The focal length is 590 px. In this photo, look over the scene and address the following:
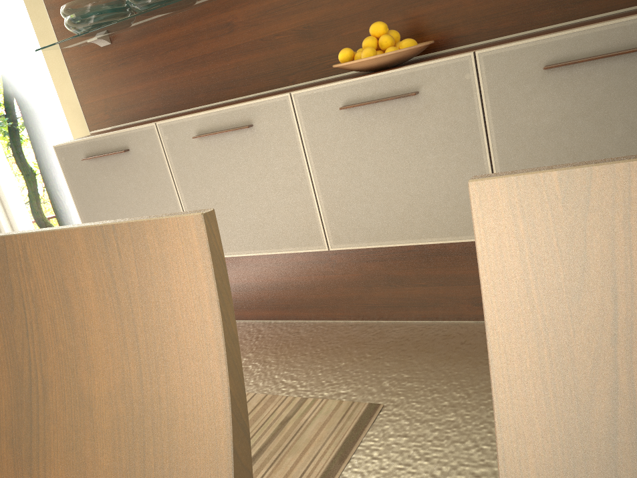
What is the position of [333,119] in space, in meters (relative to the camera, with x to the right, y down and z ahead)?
(0.05, -0.39, 1.94)

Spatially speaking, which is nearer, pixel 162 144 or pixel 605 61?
pixel 605 61

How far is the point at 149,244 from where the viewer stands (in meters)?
0.54

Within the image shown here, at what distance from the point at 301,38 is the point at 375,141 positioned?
63 centimetres

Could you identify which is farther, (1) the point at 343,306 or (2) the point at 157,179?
(1) the point at 343,306

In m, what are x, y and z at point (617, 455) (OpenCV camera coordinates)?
(0.19, 0.14, 0.37)

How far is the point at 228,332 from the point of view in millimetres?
523

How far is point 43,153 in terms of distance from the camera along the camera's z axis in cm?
339

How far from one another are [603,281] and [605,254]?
0.06 feet

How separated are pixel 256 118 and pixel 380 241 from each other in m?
0.61

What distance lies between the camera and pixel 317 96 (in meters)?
1.93

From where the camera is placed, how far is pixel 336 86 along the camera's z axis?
1.89 metres

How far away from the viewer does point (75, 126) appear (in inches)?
119

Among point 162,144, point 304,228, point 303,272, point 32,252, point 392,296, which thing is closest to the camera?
point 32,252

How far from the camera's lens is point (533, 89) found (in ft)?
5.35

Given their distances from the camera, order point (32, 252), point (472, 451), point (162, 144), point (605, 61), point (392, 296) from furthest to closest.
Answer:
point (392, 296) > point (162, 144) > point (472, 451) > point (605, 61) > point (32, 252)

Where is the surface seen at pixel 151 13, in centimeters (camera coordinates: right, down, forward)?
(-63, -86, 226)

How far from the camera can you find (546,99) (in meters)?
1.62

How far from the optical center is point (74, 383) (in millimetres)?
620

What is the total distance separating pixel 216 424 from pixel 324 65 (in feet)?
6.29

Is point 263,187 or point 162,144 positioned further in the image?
point 162,144

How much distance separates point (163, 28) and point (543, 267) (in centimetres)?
246

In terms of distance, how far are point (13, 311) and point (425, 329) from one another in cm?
192
